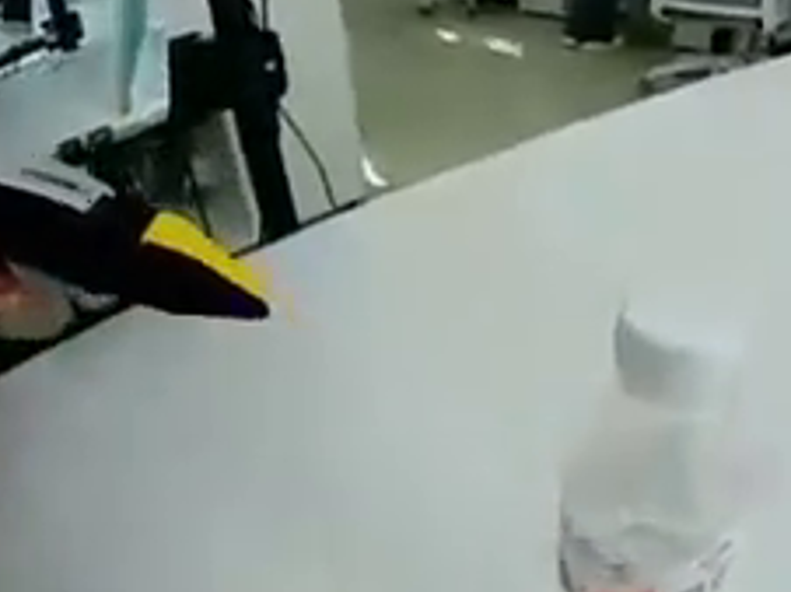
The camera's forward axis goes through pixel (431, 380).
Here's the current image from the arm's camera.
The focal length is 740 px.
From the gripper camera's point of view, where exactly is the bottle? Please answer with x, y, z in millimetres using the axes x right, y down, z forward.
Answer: [50, 32, 186]
